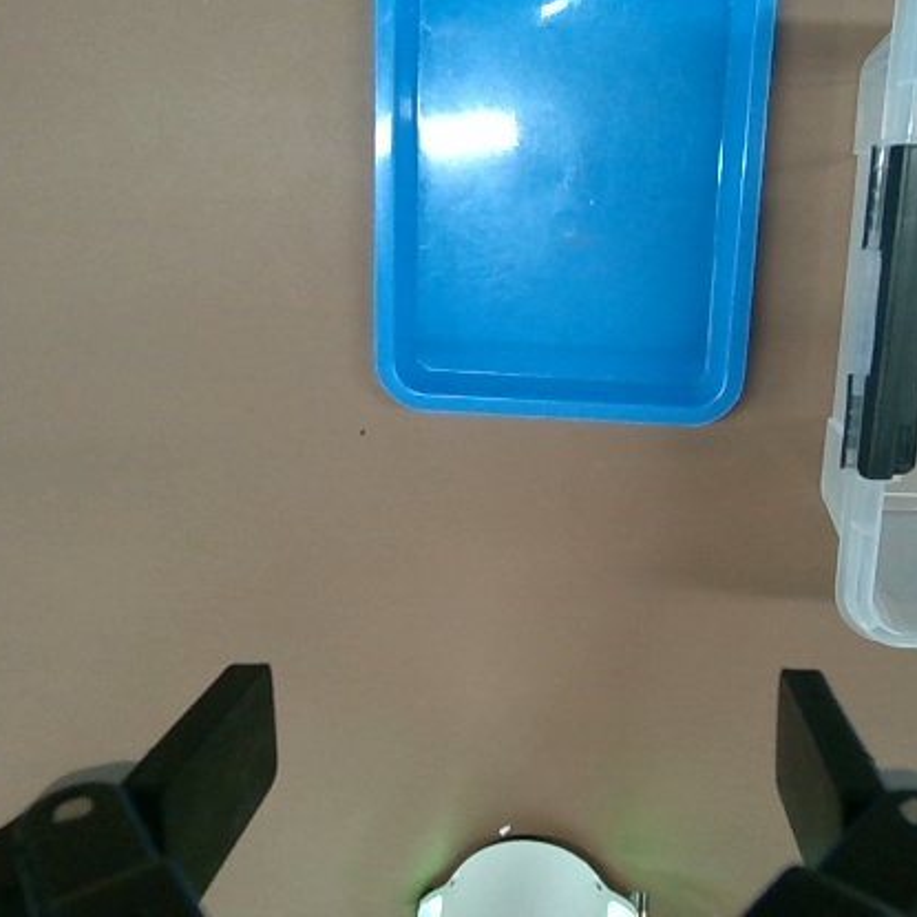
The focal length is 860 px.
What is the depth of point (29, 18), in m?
0.59
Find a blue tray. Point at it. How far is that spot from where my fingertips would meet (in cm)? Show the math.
Where the fingertips would meet: pixel (525, 720), depth ≈ 16.4 cm
Blue tray: pixel (575, 65), depth ≈ 58.9 cm
Ahead = object depth − fingertip depth = 58.9 − 16.4 = 42.5 cm
Right of the fingertips ≈ 0.8 cm
Down from the fingertips ≈ -29.1 cm
Total distance = √(ahead² + right² + down²) = √(42.5² + 0.8² + (-29.1)²) = 51.5 cm
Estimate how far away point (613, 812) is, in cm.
71.8
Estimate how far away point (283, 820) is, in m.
0.73
